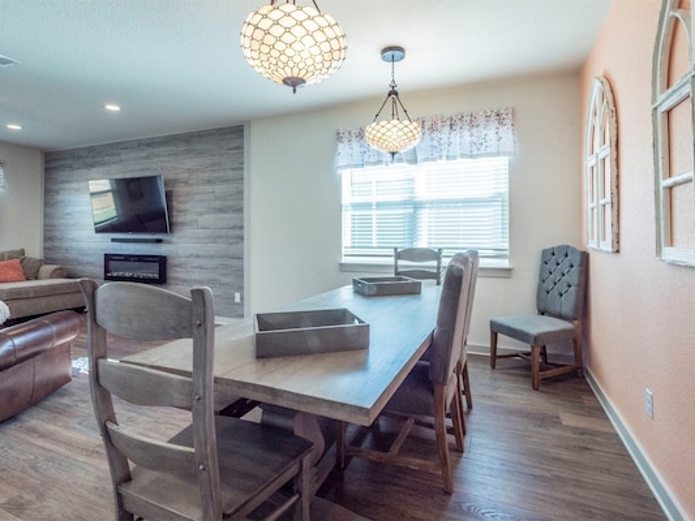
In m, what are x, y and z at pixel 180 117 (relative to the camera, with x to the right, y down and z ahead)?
(-1.92, -1.64, 4.57)

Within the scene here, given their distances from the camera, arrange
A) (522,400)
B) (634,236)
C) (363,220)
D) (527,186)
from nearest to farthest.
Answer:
(634,236), (522,400), (527,186), (363,220)

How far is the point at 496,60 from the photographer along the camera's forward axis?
123 inches

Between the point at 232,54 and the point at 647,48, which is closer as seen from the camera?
the point at 647,48

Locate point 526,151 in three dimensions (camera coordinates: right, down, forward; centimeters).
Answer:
(158, -96, 351)

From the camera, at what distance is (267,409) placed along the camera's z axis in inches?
55.8

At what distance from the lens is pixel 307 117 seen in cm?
436

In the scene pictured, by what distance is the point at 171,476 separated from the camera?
1.10 m

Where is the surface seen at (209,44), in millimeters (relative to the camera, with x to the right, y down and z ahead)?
(-996, -1554, 2860)

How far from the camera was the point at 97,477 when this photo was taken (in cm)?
184

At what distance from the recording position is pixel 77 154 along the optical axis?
604 cm

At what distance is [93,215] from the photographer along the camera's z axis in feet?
18.9

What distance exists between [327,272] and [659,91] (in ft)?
10.4

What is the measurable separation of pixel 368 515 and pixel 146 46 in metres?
3.27

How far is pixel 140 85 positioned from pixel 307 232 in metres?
2.08

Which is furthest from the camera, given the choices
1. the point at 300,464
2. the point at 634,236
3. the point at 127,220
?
the point at 127,220

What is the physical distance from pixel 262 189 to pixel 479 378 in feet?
10.0

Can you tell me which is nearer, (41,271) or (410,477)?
(410,477)

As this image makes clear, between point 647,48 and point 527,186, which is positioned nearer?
point 647,48

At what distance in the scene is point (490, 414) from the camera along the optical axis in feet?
8.06

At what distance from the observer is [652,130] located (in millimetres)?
1702

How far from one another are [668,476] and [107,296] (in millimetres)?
2127

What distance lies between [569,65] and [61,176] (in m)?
6.90
